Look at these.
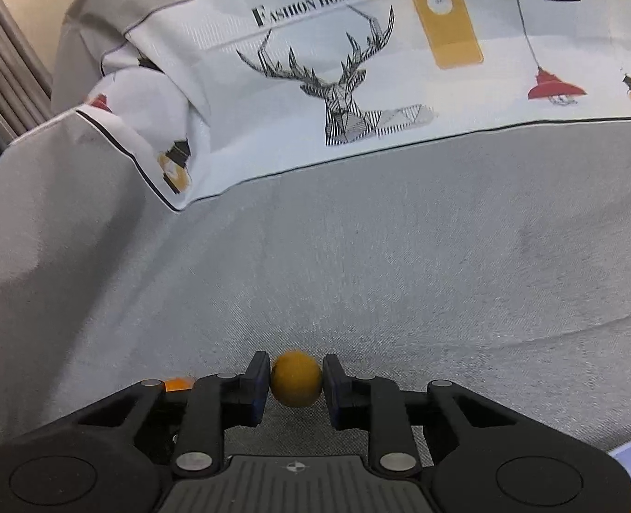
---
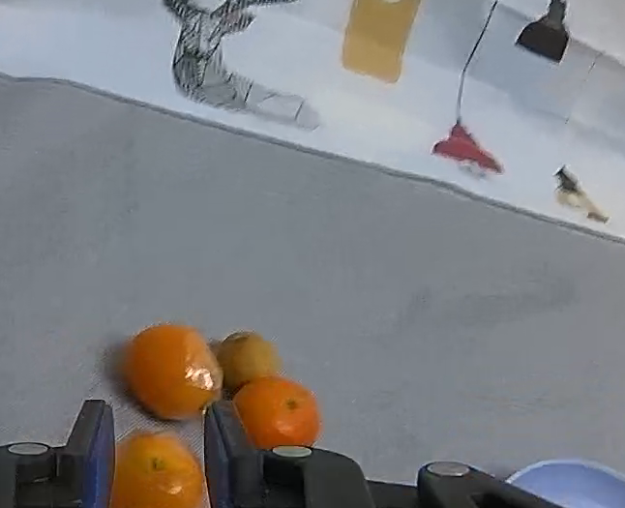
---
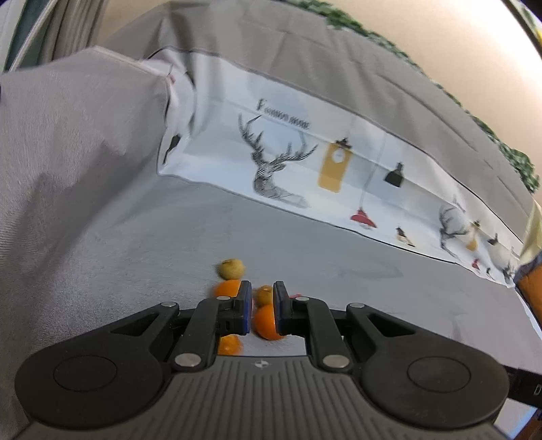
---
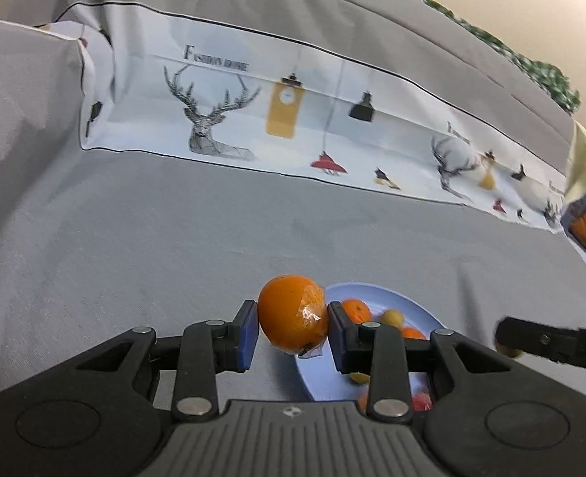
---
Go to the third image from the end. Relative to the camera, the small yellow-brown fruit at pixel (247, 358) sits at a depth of 308 mm.
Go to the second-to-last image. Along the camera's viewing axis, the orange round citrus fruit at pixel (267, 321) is 229 mm out.
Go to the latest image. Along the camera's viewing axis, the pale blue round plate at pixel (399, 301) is 366 mm out.
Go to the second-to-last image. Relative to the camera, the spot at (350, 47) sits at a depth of 466 mm.
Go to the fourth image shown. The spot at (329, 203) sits 547 mm from the camera.
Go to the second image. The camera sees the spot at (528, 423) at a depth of 400 mm.
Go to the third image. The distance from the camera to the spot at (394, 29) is 529 mm.
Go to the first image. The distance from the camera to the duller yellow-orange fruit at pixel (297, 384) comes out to 123 mm.
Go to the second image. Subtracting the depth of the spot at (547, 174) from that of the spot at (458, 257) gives -191 mm.
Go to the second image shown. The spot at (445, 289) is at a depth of 465 mm.
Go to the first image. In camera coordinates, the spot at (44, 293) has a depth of 206 mm.
